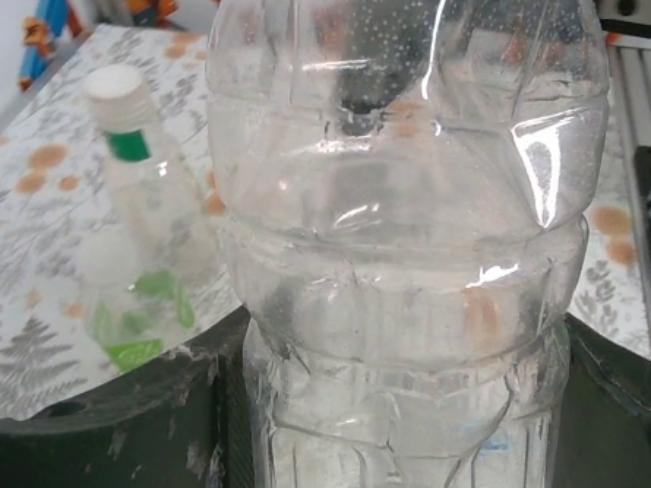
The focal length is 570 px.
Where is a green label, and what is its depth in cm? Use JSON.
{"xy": [129, 145], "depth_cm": 40.0}
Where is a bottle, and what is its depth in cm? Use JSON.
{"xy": [151, 184], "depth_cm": 42.5}
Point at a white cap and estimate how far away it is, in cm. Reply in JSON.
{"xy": [122, 105], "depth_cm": 37.6}
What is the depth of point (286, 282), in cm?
9.4
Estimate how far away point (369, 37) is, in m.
0.083
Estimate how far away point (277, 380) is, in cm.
10.1
